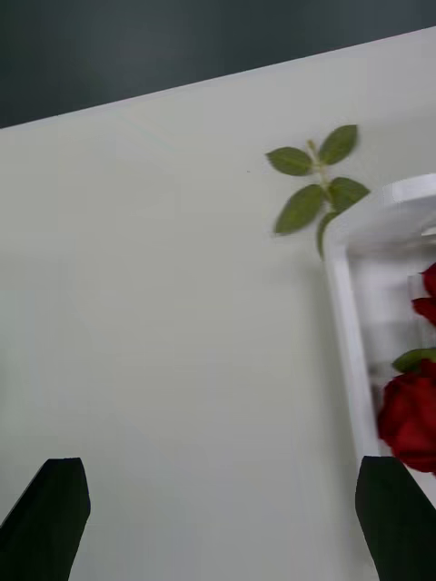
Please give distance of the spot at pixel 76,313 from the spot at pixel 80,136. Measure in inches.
8 inches
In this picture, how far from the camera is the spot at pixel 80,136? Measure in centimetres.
40 centimetres
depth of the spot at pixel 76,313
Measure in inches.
15 inches
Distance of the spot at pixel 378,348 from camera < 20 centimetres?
no
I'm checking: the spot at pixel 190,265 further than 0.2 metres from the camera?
yes
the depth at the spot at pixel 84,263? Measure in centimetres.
39 centimetres
